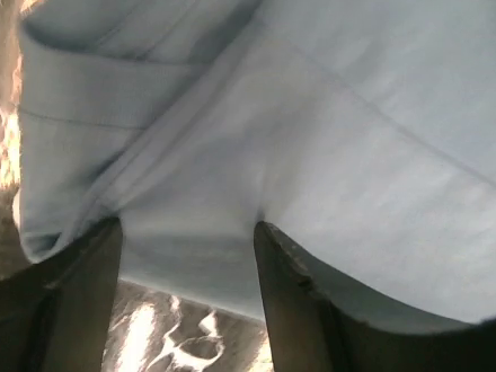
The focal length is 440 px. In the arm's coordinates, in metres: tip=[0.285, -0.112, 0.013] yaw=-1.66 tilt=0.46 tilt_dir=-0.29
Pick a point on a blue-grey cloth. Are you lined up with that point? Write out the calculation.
Blue-grey cloth: pixel (334, 80)
Where the gripper would land: (186, 233)
Error right in the image ≈ 0.044 m
Error up in the image ≈ 0.051 m
Image right, in the arm's axes = (cos(yaw), sin(yaw)) = (cos(-1.66), sin(-1.66)) = (-0.089, -0.996)
Image up, in the arm's axes = (-sin(yaw), cos(yaw)) = (0.996, -0.089)
Move = error right · image right + error up · image up = 0.044 · (-0.089, -0.996) + 0.051 · (0.996, -0.089) = (0.047, -0.048) m
New position = tip + move = (0.285, -0.112) + (0.047, -0.048) = (0.332, -0.160) m
Distance to move = √(0.047² + (-0.048)²) = 0.067 m
Lined up (within 0.02 m)? 0.067 ≥ 0.02, so no
